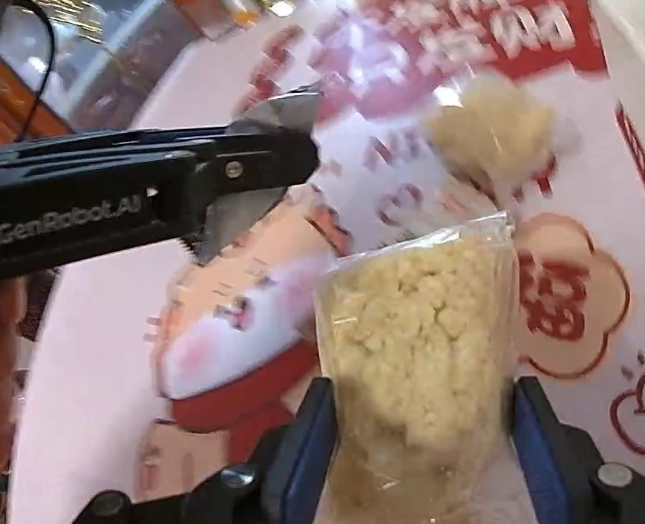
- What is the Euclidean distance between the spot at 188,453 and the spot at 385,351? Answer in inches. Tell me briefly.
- The real-world distance between the spot at 188,453 and the spot at 385,351 is approximately 8.8 inches.
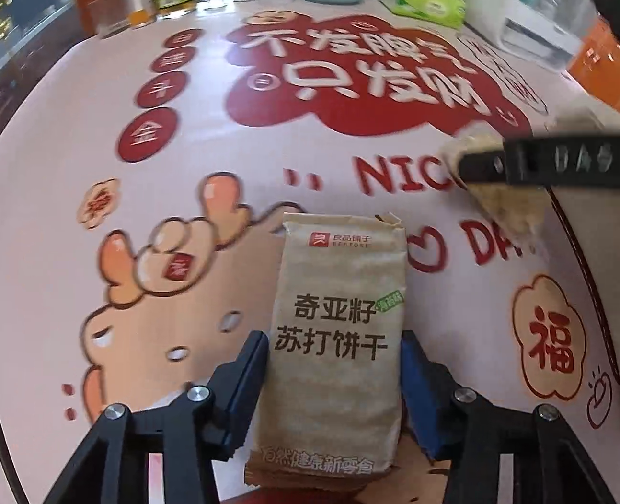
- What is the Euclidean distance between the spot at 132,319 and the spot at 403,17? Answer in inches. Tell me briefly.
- The real-world distance between the spot at 132,319 and the spot at 403,17 is approximately 21.0 inches.
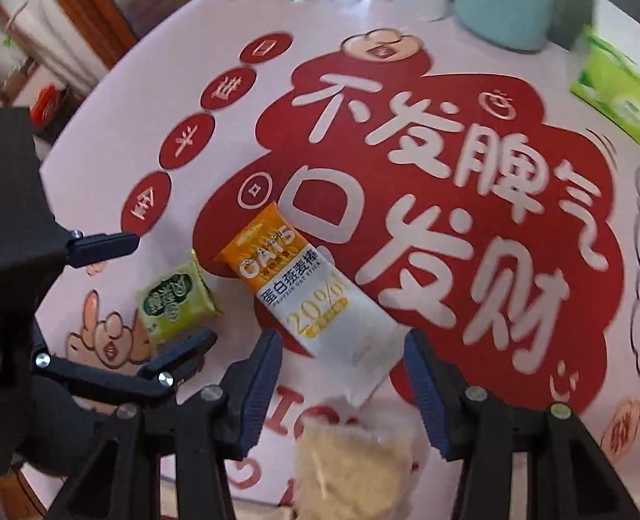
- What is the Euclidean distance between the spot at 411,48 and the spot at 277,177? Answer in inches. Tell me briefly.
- The real-world distance between the spot at 411,48 and the spot at 277,177 is approximately 7.3 inches.
